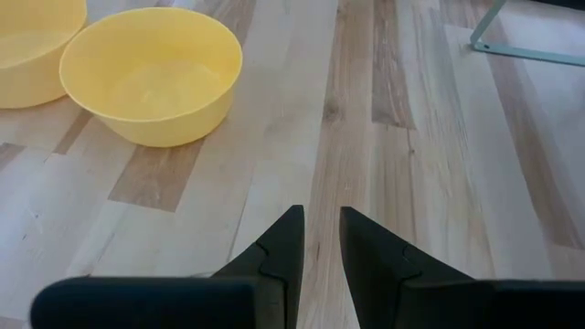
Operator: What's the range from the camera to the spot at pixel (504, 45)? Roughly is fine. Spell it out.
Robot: three hundred fifty millimetres
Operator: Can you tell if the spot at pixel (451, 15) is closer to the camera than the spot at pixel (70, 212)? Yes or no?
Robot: no
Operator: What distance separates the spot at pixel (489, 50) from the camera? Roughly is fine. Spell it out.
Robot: three hundred thirty-nine millimetres
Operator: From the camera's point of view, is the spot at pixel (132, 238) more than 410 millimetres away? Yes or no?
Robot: no
